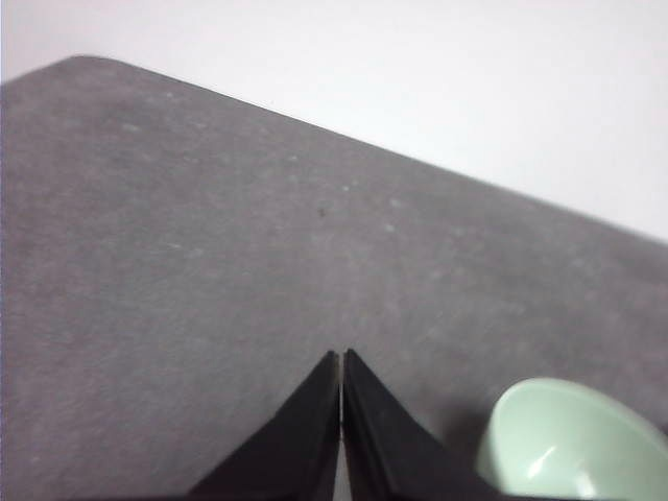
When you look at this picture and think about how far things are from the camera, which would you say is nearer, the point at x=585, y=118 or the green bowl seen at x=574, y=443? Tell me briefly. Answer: The green bowl seen at x=574, y=443 sits closer.
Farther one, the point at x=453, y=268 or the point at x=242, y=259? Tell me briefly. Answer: The point at x=453, y=268 is deeper.
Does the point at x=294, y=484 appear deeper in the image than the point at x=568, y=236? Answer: no
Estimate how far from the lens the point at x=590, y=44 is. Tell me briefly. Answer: I'd say 663 millimetres.
